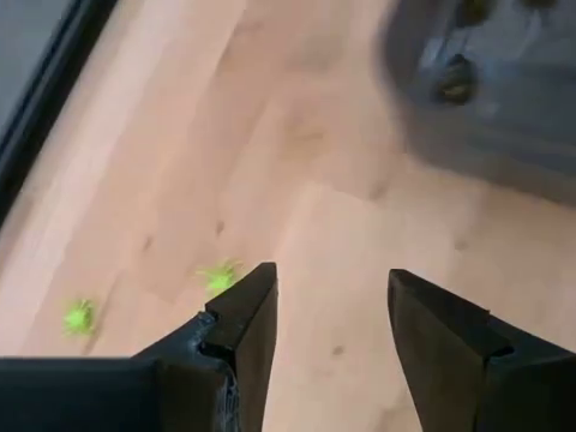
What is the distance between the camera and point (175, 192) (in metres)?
0.259

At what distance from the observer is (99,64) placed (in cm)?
30.5

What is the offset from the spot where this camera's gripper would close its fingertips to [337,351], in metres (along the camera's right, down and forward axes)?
(0.015, 0.053, 0.099)

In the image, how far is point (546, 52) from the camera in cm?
21.0

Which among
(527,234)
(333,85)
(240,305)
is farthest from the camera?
(333,85)

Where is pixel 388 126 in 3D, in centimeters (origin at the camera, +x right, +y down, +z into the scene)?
(5.9, -5.3, 22.8)

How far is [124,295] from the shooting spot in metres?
0.253

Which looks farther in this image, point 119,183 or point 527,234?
point 119,183

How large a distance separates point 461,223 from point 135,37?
27.0cm

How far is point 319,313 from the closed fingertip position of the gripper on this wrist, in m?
0.112

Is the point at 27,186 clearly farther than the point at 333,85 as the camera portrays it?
Yes

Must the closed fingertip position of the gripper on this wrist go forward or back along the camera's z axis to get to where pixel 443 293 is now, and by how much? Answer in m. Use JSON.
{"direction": "back", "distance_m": 0.025}

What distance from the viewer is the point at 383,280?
210 millimetres

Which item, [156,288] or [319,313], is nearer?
[319,313]

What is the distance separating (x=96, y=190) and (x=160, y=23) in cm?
13.5

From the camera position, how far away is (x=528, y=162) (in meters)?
0.200

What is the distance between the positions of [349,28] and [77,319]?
0.857ft

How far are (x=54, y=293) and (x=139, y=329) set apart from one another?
75mm

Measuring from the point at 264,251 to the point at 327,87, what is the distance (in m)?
0.110

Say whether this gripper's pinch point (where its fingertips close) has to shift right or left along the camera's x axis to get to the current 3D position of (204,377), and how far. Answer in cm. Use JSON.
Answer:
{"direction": "left", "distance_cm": 2.3}

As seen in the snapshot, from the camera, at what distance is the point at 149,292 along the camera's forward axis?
9.79 inches

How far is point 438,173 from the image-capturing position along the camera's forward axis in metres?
0.214

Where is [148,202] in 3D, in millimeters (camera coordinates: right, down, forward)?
(-94, -9, 264)

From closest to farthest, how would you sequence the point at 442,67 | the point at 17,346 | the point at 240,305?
the point at 240,305 → the point at 442,67 → the point at 17,346

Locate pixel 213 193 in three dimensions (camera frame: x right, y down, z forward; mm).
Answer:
(-48, -14, 251)

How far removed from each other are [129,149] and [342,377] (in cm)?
20.8

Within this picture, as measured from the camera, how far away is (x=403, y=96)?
22.6 centimetres
